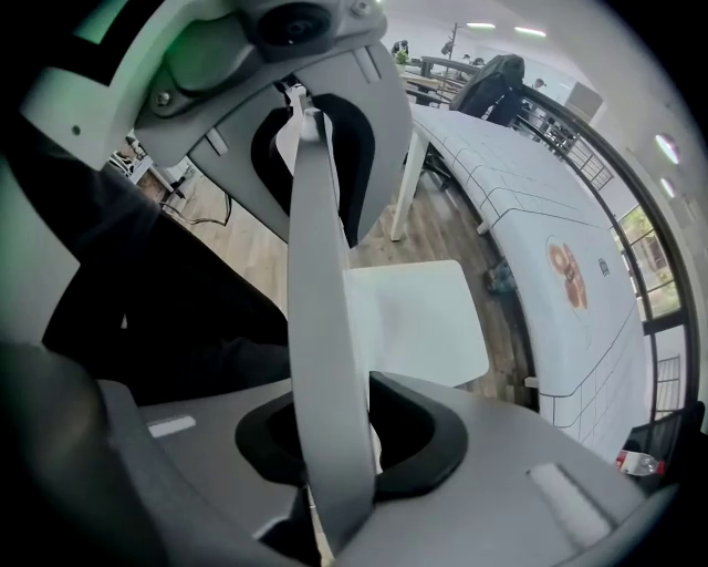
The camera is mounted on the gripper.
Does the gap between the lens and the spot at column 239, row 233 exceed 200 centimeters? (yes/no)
No
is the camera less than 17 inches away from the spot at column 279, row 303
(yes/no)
No
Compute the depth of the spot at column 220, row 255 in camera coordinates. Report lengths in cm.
Maybe 105.5 centimeters.
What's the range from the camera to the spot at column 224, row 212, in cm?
Its depth is about 122.4 centimeters.
